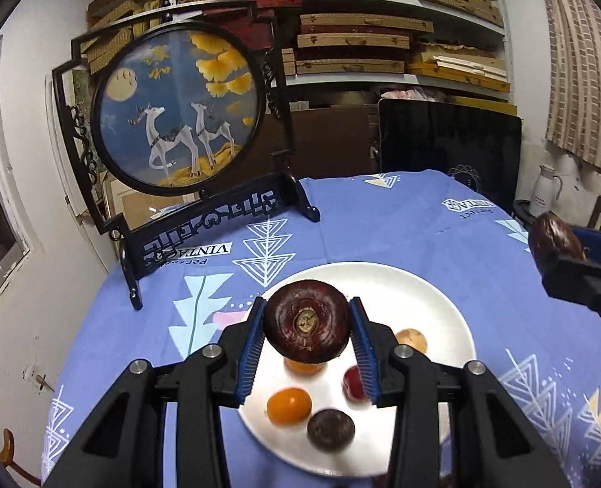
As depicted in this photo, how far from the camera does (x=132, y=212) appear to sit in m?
1.133

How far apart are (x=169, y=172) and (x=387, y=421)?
1.483ft

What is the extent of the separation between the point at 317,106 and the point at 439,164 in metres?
0.670

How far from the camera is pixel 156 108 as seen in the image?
30.3 cm

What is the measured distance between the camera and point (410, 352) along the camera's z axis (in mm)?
73

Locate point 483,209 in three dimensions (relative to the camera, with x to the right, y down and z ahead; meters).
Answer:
(0.405, -0.076, 0.444)

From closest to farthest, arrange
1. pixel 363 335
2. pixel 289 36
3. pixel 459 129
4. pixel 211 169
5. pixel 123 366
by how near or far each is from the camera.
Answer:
1. pixel 363 335
2. pixel 123 366
3. pixel 211 169
4. pixel 289 36
5. pixel 459 129

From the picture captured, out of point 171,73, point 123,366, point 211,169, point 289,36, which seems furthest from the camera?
point 289,36

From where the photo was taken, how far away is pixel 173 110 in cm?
32.2

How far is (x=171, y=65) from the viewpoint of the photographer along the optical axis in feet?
0.920

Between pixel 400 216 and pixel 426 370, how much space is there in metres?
0.448

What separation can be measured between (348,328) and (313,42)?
3.899 feet

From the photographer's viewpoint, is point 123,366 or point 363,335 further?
point 123,366

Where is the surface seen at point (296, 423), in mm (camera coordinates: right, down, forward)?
(-4, 159, 180)

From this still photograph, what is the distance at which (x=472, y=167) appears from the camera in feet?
3.469

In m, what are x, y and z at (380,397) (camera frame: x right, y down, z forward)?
(0.024, 0.047, 0.063)

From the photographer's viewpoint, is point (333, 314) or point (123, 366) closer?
point (333, 314)

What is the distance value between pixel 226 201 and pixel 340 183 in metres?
0.309

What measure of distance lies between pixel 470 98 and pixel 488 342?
132.7cm

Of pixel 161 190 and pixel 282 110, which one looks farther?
pixel 282 110

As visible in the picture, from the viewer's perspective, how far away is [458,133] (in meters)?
0.982

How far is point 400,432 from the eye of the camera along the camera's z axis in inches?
1.82

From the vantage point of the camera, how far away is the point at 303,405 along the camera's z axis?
18.3 centimetres
